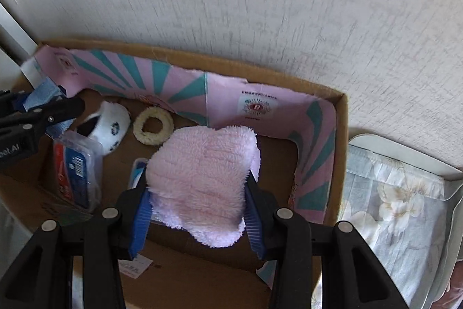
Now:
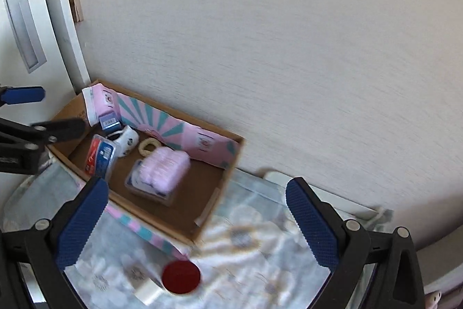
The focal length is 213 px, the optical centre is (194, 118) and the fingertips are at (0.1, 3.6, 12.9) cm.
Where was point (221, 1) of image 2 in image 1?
out of view
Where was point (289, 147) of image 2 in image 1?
[405, 99]
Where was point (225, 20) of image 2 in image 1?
out of view
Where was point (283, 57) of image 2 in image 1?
out of view
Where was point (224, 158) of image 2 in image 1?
[298, 128]
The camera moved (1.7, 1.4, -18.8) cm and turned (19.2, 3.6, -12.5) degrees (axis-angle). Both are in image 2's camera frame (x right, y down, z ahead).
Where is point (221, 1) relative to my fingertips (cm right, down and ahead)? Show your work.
Match in image 1: out of view, so can't triangulate
Depth by eye: about 21.5 cm
Right of the camera: about 3.1 cm
Down from the camera: about -13.3 cm
From the fingertips = (right, down, depth) - fingertips = (3.1, -13.3, 21.5) - (0.1, 3.6, 12.9) = (3.0, -16.9, 8.6) cm
Would the fingertips close on that exact spot? no
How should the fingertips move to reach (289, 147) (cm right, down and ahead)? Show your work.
Match in image 1: (405, 99)
Lens distortion: too large to triangulate
Depth by eye: about 29.7 cm
Right of the camera: about 14.4 cm
Down from the camera: about 4.4 cm
From the fingertips = (right, down, depth) - fingertips = (14.4, 4.4, 29.7) - (0.1, 3.6, 12.9) = (14.3, 0.8, 16.8) cm
Would the fingertips close on that exact spot? no
